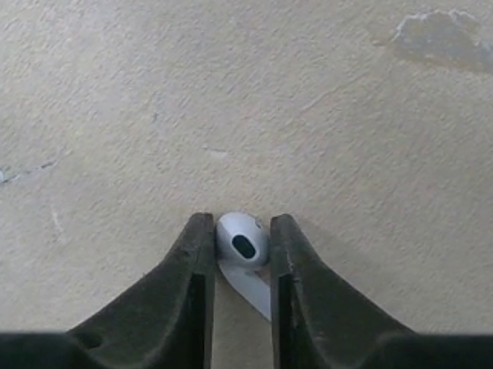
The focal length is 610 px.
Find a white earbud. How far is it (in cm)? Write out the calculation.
Pixel: (243, 239)
Edge pixels: (240, 212), (244, 296)
Span in pixels = sqrt((244 - 240)^2 + (296 - 212)^2) = 84 px
Real span: about 2.2 cm
Distance = focal length * real span / span in pixels = 610 * 2.2 / 84 = 16.0 cm
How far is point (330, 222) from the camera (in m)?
0.155
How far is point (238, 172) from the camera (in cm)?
15.3
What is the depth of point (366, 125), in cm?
15.2
